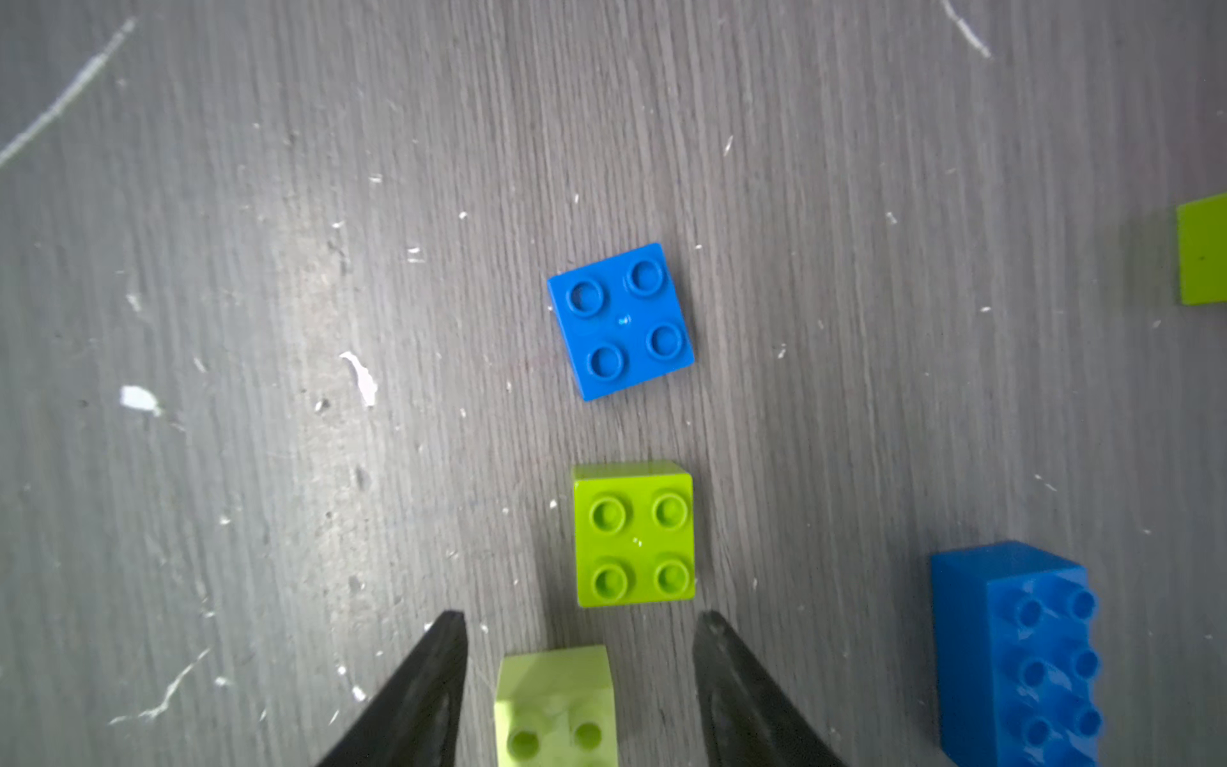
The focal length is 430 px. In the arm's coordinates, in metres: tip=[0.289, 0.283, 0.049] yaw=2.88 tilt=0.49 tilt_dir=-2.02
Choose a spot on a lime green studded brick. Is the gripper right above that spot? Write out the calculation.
Lime green studded brick: at (633, 533)
Where the gripper would land: (590, 600)
Gap right in the image ≈ 0.010 m
Gap up in the image ≈ 0.015 m
Image right, in the arm's axes = (cos(yaw), sin(yaw)) = (cos(2.88), sin(2.88)) = (-0.966, 0.259)
Image up, in the arm's axes = (-sin(yaw), cos(yaw)) = (-0.259, -0.966)
Move = gap right × image right + gap up × image up = 0.010 × (-0.966, 0.259) + 0.015 × (-0.259, -0.966) = (-0.014, -0.012) m
Target = tip + move = (0.289, 0.283) + (-0.014, -0.012) = (0.275, 0.271) m
Distance to move = √((-0.014)² + (-0.012)²) = 0.018 m
Lined up (within 0.02 m)? 0.018 < 0.02, so yes
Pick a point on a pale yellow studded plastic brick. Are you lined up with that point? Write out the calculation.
Pale yellow studded plastic brick: at (555, 705)
Where the gripper would land: (590, 600)
Gap right in the image ≈ -0.009 m
Gap up in the image ≈ -0.026 m
Image right, in the arm's axes = (cos(yaw), sin(yaw)) = (cos(2.88), sin(2.88)) = (-0.966, 0.259)
Image up, in the arm's axes = (-sin(yaw), cos(yaw)) = (-0.259, -0.966)
Move = gap right × image right + gap up × image up = -0.009 × (-0.966, 0.259) + (-0.026) × (-0.259, -0.966) = (0.015, 0.023) m
Target = tip + move = (0.289, 0.283) + (0.015, 0.023) = (0.304, 0.306) m
Distance to move = √(0.015² + 0.023²) = 0.027 m
Lined up (within 0.02 m)? 0.027 ≥ 0.02, so no
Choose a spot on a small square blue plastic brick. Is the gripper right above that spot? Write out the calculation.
Small square blue plastic brick: at (620, 323)
Where the gripper would land: (590, 600)
Gap right in the image ≈ 0.006 m
Gap up in the image ≈ 0.066 m
Image right, in the arm's axes = (cos(yaw), sin(yaw)) = (cos(2.88), sin(2.88)) = (-0.966, 0.259)
Image up, in the arm's axes = (-sin(yaw), cos(yaw)) = (-0.259, -0.966)
Move = gap right × image right + gap up × image up = 0.006 × (-0.966, 0.259) + 0.066 × (-0.259, -0.966) = (-0.023, -0.062) m
Target = tip + move = (0.289, 0.283) + (-0.023, -0.062) = (0.266, 0.221) m
Distance to move = √((-0.023)² + (-0.062)²) = 0.066 m
Lined up (within 0.02 m)? 0.066 ≥ 0.02, so no
